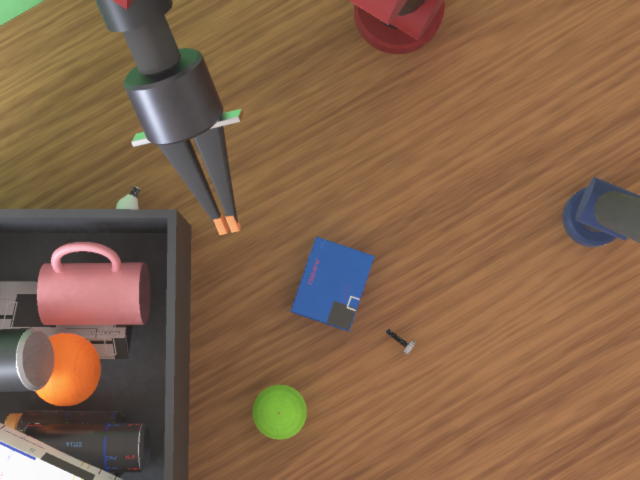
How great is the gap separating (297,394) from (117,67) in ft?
1.47

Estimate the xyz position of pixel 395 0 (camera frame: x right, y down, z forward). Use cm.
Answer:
(5.9, -18.8, 102.9)

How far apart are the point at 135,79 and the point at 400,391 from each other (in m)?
0.54

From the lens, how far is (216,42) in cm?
158.2

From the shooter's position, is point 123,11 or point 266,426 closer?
point 123,11

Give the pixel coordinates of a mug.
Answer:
[93, 290]

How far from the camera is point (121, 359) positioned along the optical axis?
5.064ft

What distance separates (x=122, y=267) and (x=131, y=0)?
38.6cm

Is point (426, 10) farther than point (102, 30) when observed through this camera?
No

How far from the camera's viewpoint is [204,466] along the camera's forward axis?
1535mm

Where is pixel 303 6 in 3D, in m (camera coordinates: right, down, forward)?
(-0.020, -0.283, 1.587)

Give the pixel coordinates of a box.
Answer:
(332,284)

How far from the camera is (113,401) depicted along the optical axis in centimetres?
153.9

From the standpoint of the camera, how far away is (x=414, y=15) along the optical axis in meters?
1.46

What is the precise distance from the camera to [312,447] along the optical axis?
1538 millimetres

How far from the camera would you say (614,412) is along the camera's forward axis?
1.54 m

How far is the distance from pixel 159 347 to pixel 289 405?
176 mm

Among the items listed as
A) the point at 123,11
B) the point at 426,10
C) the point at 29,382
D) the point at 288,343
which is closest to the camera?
the point at 123,11

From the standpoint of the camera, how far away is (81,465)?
138.0 centimetres
